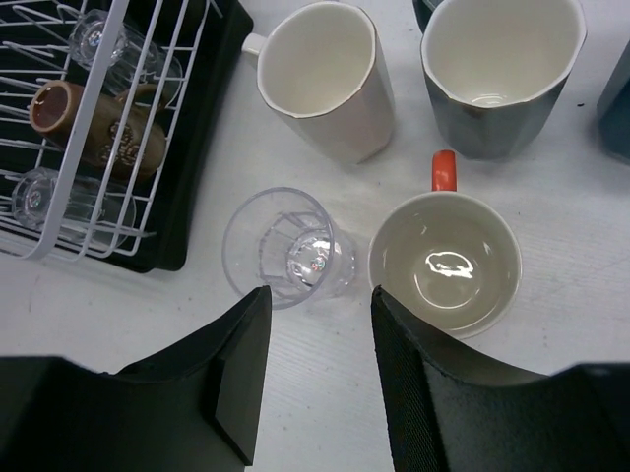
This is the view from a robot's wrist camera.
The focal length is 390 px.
Question: If the gripper's lateral error is its position minus the orange mug at 448,260's, with leftward positive in the camera view, is that error positive or negative?
Answer: positive

Question: If the orange mug at 448,260 were pushed a little toward the right edge of the frame, would it get farther from the centre?
Answer: yes

